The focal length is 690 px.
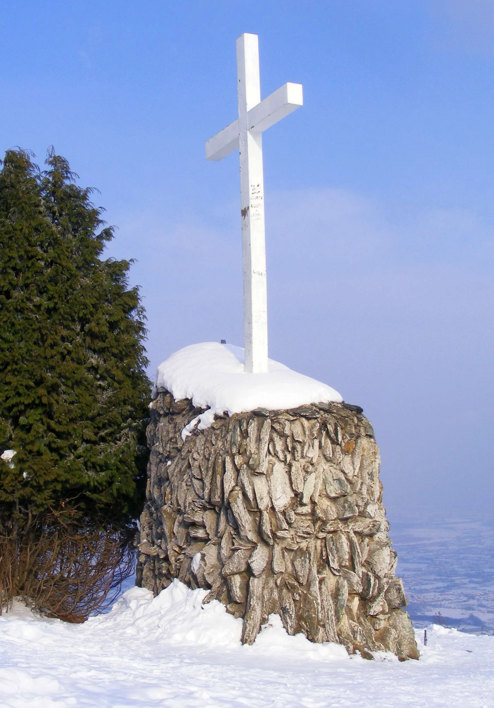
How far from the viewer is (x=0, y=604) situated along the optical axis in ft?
26.5

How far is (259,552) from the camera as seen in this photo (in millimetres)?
6973

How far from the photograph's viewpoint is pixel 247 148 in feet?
28.1

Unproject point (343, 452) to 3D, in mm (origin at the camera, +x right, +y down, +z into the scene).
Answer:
(1043, 1056, 7457)

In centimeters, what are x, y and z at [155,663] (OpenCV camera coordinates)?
(-77, 262, 586)

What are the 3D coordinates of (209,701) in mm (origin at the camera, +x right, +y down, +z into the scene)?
(-252, 2352, 4688)

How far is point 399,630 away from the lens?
7.04m

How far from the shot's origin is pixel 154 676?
5344 mm

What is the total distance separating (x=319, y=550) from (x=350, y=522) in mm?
466

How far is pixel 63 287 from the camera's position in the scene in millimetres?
8891

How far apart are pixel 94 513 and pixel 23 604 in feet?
4.52

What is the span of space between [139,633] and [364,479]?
2.84 meters

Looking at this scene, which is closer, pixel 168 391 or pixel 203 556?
pixel 203 556

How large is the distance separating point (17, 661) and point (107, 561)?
3932mm

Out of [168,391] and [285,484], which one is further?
[168,391]

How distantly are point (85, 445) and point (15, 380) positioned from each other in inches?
46.4

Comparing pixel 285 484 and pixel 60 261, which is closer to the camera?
pixel 285 484

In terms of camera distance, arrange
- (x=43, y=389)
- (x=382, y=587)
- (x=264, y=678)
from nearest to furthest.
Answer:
1. (x=264, y=678)
2. (x=382, y=587)
3. (x=43, y=389)

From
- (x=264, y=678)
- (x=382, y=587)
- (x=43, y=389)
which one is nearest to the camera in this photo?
(x=264, y=678)

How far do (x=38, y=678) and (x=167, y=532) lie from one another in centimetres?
311

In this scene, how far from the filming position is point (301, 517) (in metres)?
7.11

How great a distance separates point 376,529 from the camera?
735cm

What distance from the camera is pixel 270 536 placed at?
6988 mm
